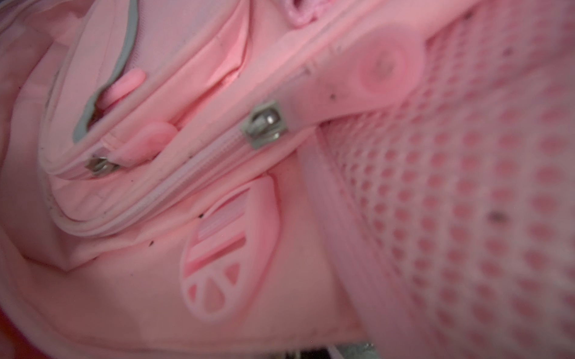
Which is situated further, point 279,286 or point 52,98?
point 52,98

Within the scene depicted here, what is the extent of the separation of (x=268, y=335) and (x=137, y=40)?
0.473 feet

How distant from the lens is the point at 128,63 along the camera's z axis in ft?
0.350

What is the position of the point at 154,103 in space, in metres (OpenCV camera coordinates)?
(-0.058, -0.031, 0.088)

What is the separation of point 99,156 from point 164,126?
37mm

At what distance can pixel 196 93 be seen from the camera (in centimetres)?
8.8

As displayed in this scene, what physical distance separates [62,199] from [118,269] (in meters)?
0.052

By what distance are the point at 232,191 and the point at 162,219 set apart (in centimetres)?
3.8

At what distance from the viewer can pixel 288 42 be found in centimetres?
6.2

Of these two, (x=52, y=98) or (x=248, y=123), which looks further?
(x=52, y=98)

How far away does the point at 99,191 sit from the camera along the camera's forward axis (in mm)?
103

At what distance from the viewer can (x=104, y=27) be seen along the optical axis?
0.426ft

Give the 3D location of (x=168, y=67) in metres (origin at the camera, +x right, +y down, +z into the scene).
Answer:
(-0.047, -0.042, 0.081)

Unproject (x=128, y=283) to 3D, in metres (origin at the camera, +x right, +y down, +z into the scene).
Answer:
(-0.071, 0.044, 0.090)

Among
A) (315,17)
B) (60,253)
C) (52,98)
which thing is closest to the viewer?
(315,17)

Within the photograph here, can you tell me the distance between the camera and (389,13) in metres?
0.048

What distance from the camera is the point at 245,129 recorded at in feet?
0.211

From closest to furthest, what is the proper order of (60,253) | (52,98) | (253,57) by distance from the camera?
(253,57)
(60,253)
(52,98)

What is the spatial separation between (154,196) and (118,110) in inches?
1.61

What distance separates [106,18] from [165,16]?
0.065 m

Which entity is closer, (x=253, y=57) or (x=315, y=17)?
(x=315, y=17)

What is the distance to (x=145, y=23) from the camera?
110 mm

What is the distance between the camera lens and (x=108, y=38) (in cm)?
12.2
